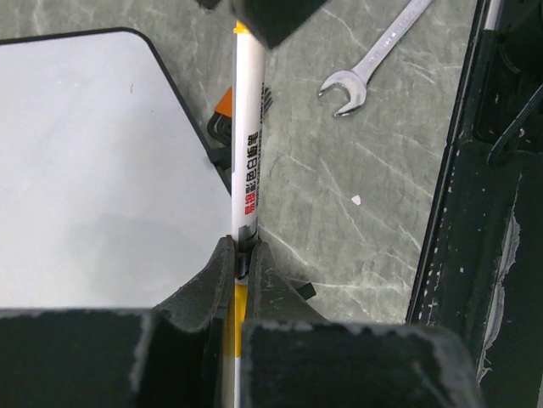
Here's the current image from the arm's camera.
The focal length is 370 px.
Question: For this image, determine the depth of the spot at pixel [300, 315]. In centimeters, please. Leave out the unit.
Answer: 7.8

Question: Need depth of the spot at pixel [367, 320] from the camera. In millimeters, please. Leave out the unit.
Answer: 355

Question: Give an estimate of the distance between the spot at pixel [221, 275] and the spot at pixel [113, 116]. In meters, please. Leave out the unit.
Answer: 0.276

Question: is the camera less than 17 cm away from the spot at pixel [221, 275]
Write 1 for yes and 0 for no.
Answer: 1

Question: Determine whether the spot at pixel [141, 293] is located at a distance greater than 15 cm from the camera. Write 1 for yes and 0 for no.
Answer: 1

